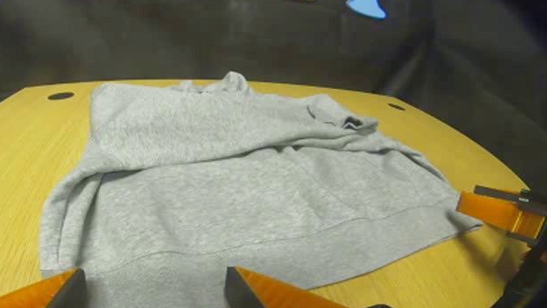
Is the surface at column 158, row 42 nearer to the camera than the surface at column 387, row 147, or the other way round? the surface at column 387, row 147
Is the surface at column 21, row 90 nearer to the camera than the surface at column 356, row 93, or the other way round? the surface at column 21, row 90
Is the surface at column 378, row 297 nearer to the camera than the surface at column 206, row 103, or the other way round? the surface at column 378, row 297
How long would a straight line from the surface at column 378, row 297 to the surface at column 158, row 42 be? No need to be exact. 29 inches
